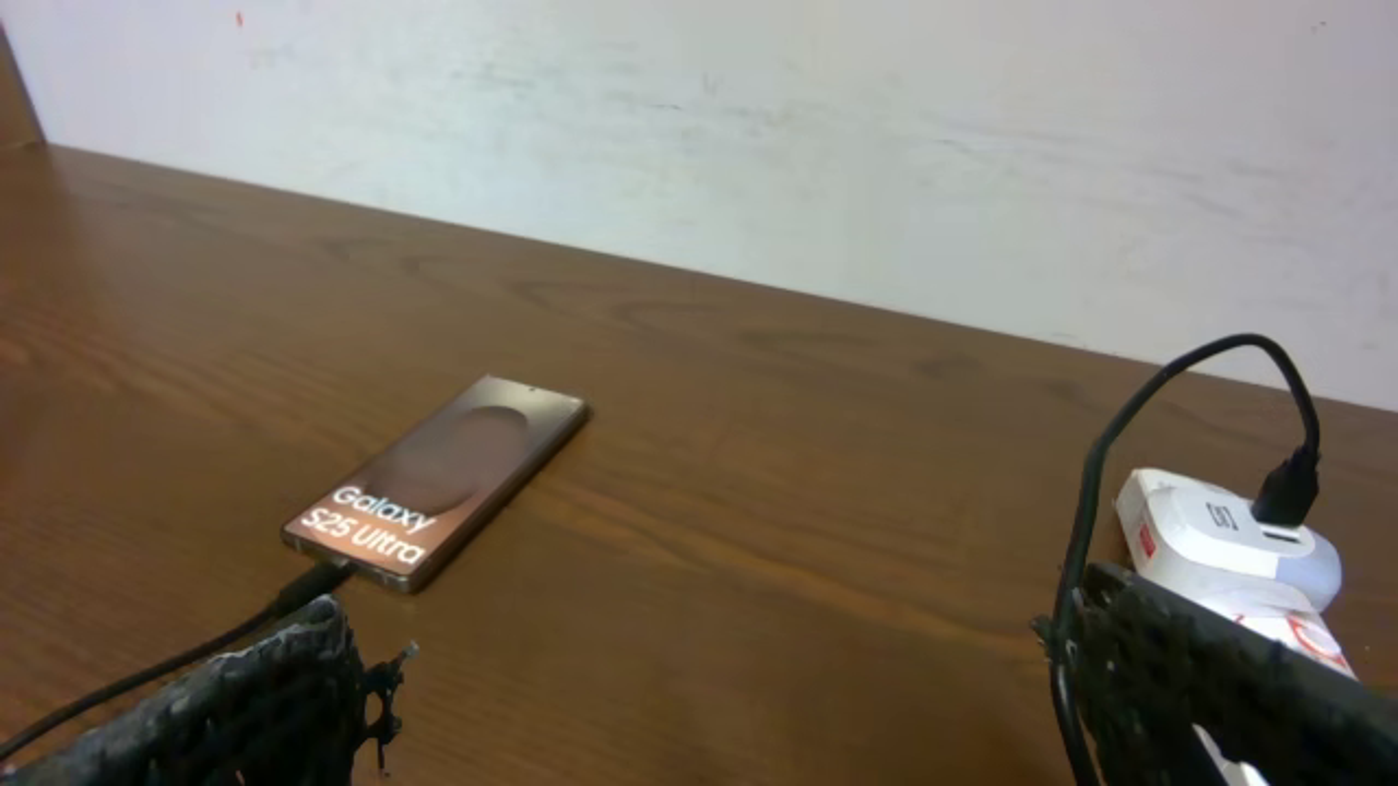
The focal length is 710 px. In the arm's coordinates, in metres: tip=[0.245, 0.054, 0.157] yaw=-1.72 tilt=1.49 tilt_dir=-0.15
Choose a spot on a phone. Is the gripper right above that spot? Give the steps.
Phone: at (396, 520)
Spot straight below the gripper: below the picture
Gap right in the picture ~ -0.130 m
Gap up in the picture ~ 0.193 m
Picture right, in the arm's axes = (cos(yaw), sin(yaw)) = (cos(-1.72), sin(-1.72)) = (-0.149, -0.989)
Picture up, in the arm's axes = (-sin(yaw), cos(yaw)) = (0.989, -0.149)
Move = gap right * picture right + gap up * picture up = -0.130 * (-0.149, -0.989) + 0.193 * (0.989, -0.149) = (0.210, 0.100) m
New position = tip + move = (0.245, 0.054) + (0.210, 0.100) = (0.455, 0.154) m
Length of the move = sqrt(0.210**2 + 0.100**2) = 0.233 m
Lined up (within 0.02 m)? 0.233 >= 0.02, so no
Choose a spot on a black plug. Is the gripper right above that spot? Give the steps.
Black plug: at (1289, 492)
Spot straight below the gripper: below the picture
Gap right in the picture ~ 0.252 m
Gap up in the picture ~ 0.170 m
Picture right, in the arm's axes = (cos(yaw), sin(yaw)) = (cos(-1.72), sin(-1.72)) = (-0.149, -0.989)
Picture up, in the arm's axes = (-sin(yaw), cos(yaw)) = (0.989, -0.149)
Move = gap right * picture right + gap up * picture up = 0.252 * (-0.149, -0.989) + 0.170 * (0.989, -0.149) = (0.131, -0.275) m
New position = tip + move = (0.245, 0.054) + (0.131, -0.275) = (0.376, -0.221) m
Length of the move = sqrt(0.131**2 + (-0.275)**2) = 0.305 m
Lined up (within 0.02 m)? 0.305 >= 0.02, so no
